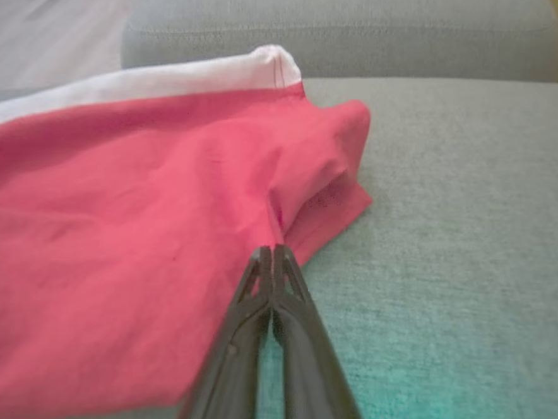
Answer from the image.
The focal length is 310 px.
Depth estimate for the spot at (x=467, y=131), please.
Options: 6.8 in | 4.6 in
6.8 in
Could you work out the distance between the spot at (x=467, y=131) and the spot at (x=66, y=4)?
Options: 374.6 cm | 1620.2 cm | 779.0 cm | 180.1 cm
180.1 cm
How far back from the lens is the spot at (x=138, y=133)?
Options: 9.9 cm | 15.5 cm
15.5 cm
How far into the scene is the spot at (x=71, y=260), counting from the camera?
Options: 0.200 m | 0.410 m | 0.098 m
0.098 m
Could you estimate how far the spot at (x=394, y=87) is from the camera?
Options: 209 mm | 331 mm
209 mm
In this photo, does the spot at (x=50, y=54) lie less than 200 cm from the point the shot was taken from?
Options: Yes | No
Yes
